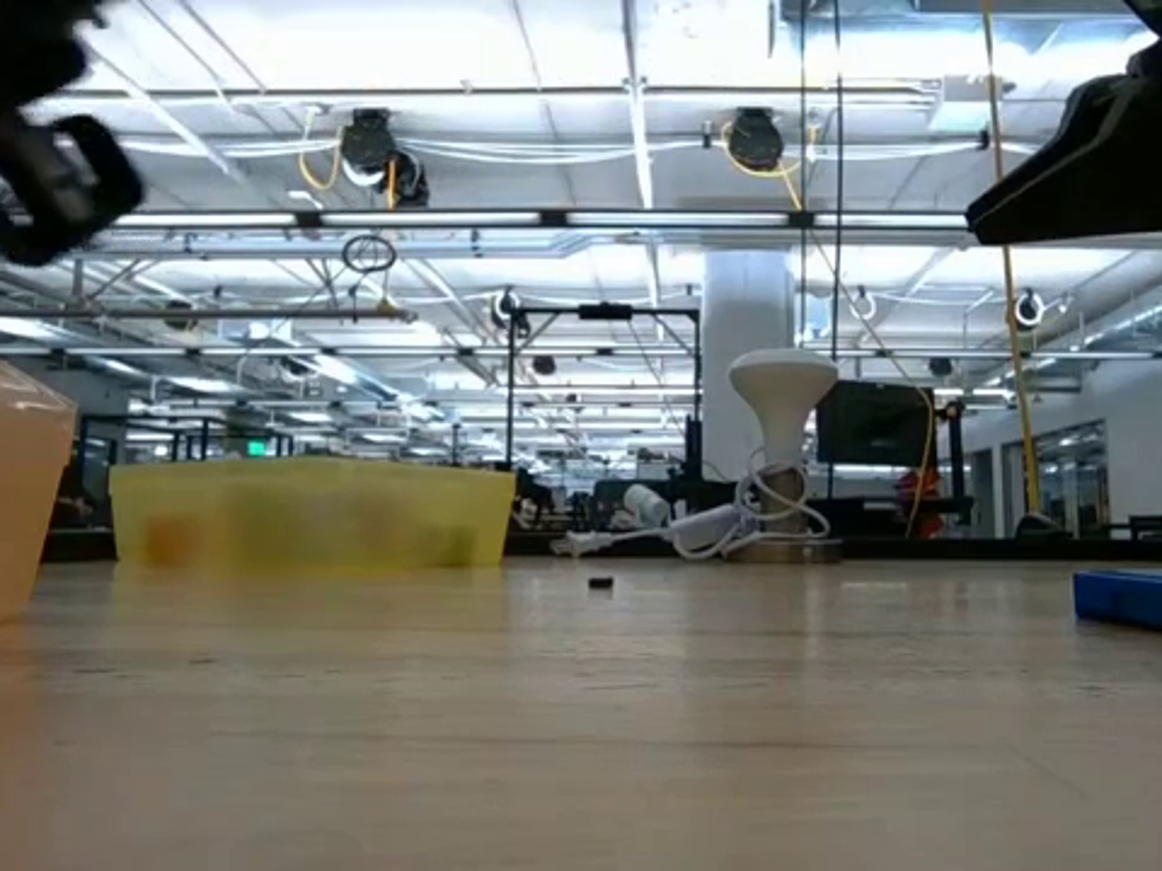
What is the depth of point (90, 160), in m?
0.297
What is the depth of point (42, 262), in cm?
27.0
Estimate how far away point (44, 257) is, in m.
0.269
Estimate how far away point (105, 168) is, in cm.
30.2
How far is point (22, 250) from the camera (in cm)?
26.8
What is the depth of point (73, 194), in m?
0.281
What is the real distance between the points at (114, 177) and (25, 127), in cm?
4.2
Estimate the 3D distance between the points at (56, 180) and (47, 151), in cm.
1.0
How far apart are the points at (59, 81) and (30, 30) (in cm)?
5.0
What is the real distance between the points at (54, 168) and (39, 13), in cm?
7.8
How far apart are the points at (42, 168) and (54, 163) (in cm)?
0.5
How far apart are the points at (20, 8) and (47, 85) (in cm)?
5.1
